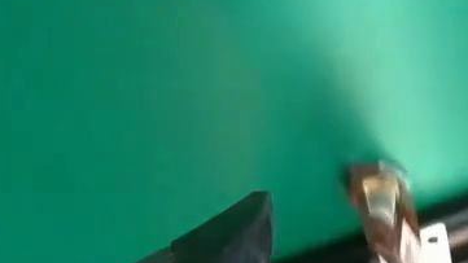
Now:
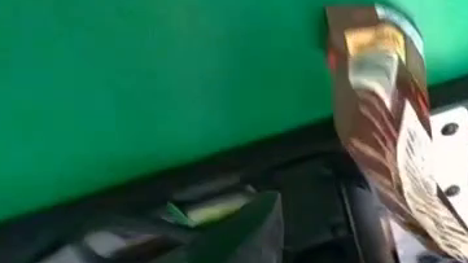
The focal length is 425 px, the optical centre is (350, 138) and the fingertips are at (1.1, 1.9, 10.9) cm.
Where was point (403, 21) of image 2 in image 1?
[397, 170]
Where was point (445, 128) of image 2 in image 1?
[430, 239]
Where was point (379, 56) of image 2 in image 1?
[384, 193]
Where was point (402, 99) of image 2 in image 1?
[400, 219]
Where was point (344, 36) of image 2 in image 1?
[360, 182]
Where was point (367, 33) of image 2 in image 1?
[372, 182]
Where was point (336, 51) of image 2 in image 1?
[356, 191]
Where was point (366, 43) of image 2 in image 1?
[375, 185]
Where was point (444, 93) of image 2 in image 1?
[427, 215]
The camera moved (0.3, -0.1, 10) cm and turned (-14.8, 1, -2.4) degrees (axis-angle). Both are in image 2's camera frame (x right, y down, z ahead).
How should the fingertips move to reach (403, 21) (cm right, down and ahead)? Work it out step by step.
Match in image 1: (397, 170)
Lens distortion: small
Without the rotation = (397, 170) rotated by (14.8, -1, 2.4) degrees = (391, 61)
Parallax in y = 61 - 21 = 40 px
Pixels from centre = 61 - 138 = -77 px
Depth = (focal length * move down - pixels from centre * move ahead) / parallax = (425 * (-0.1) - (-77) * 10) / 40 = (-42.5 - (-770)) / 40 = 727.5 / 40 = 18.2 cm
Right of the camera = (x - centre x) * depth / focal length = (403 - 350) * 18.2 / 425 = 2.3 cm
Down from the camera = (y - centre y) * depth / focal length = (21 - 138) * 18.2 / 425 = -5.0 cm
From the fingertips = (right, down, depth) - fingertips = (2.3, -5.0, 18.2) - (1.1, 1.9, 10.9) = (1.2, -6.9, 7.3) cm
Would closing now pinch that exact spot? no
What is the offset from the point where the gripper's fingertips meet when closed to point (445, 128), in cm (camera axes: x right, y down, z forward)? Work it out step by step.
Match in image 1: (430, 239)
Lens distortion: small
Without the rotation = (430, 239) rotated by (14.8, -1, 2.4) degrees = (418, 130)
Parallax in x = 418 - 445 = -27 px
Pixels from centre = 418 - 350 = 68 px
Depth = (focal length * move right - pixels from centre * move ahead) / parallax = (425 * 0.3 - 68 * 10) / (-27) = (127.5 - 680) / (-27) = -552.5 / (-27) = 20.5 cm
Right of the camera = (x - centre x) * depth / focal length = (445 - 350) * 20.5 / 425 = 4.6 cm
Down from the camera = (y - centre y) * depth / focal length = (128 - 138) * 20.5 / 425 = -0.5 cm
From the fingertips = (right, down, depth) - fingertips = (4.6, -0.5, 20.5) - (1.1, 1.9, 10.9) = (3.5, -2.4, 9.6) cm
Would closing now pinch that exact spot? no
